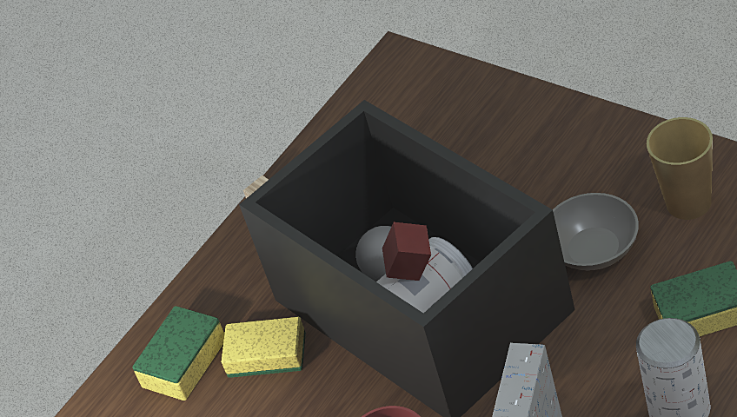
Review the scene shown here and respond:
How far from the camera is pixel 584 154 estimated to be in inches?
99.77

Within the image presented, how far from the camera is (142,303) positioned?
346.7 centimetres

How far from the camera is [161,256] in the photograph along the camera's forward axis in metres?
3.531

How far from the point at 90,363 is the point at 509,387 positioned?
143.8cm

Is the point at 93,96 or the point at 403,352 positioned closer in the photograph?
the point at 403,352

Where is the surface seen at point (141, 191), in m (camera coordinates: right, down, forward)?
(-0.396, -0.030, 3.649)

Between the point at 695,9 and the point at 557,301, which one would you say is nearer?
the point at 557,301

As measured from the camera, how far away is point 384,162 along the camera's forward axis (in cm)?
247.0

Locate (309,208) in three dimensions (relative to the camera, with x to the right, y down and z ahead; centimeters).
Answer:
(-6.8, -0.1, 242.8)

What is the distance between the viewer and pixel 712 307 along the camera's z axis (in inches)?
89.97

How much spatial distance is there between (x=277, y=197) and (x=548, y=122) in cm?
39.5

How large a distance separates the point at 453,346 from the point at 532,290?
0.399ft

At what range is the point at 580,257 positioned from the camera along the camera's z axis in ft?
7.936

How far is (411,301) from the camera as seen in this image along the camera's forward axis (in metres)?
2.330

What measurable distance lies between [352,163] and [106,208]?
50.00 inches

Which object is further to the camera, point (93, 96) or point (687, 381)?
point (93, 96)

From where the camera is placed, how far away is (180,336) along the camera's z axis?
242.1 cm

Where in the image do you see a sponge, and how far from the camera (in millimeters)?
(179, 353), 2404 millimeters
